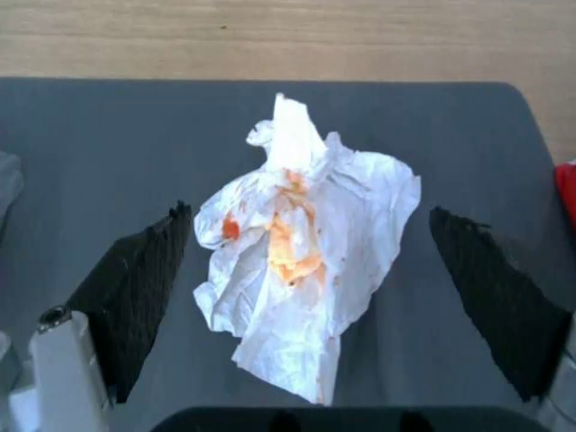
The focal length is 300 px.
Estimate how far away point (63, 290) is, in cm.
12.4
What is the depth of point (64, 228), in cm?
13.2
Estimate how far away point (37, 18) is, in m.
0.174
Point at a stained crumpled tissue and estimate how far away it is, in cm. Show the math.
Position in the image: (306, 252)
Edge pixels: (201, 205), (380, 285)
Size in the image = √((380 - 201)² + (285 - 205)²) = 196 px
Real size ≈ 9.1 cm
Distance = focal length × real size / size in the image = 300 × 9.1 / 196 = 13.9 cm
